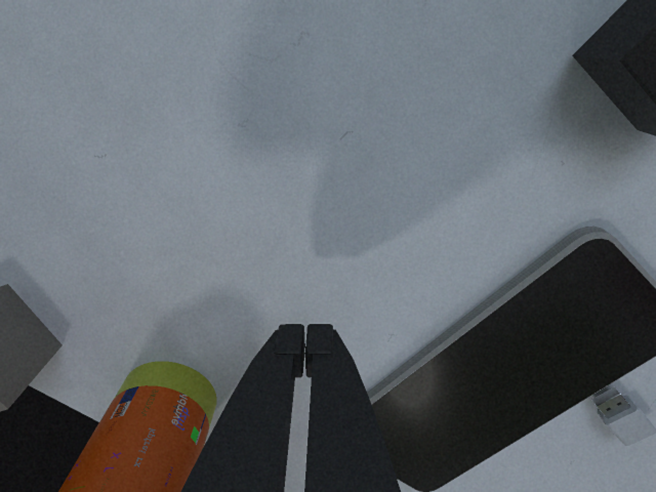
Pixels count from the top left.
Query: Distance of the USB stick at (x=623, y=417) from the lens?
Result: roughly 19.3 cm
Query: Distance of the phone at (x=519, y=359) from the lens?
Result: roughly 17.9 cm
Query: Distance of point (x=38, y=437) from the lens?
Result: roughly 50.2 cm
